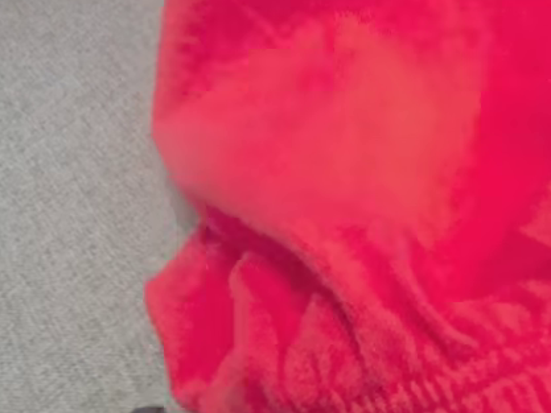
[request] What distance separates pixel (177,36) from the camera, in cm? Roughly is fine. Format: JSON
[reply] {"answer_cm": 16}
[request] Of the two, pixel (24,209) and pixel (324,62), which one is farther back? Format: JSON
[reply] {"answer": "pixel (24,209)"}
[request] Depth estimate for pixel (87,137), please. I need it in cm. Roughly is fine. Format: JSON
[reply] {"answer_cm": 19}
